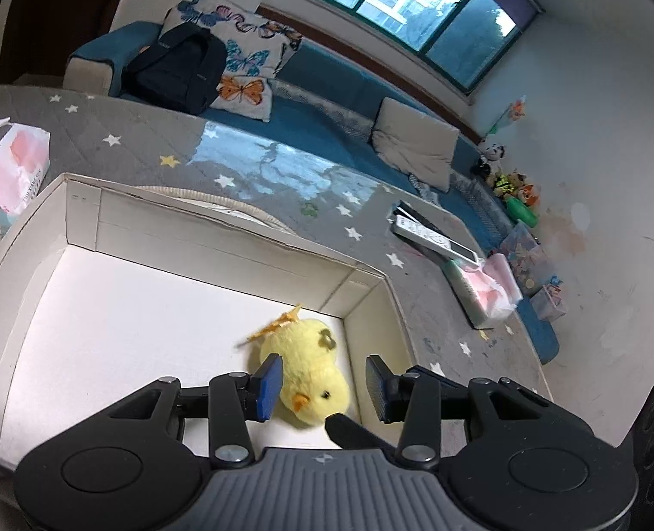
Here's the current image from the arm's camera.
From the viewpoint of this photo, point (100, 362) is 0.17 m away.
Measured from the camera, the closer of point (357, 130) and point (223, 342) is point (223, 342).
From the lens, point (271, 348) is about 0.21 m away.
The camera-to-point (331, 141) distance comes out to 1.52 m.
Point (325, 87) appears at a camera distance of 1.64 m.
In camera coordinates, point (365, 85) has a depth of 1.69 m.
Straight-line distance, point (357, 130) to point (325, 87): 0.34 m.
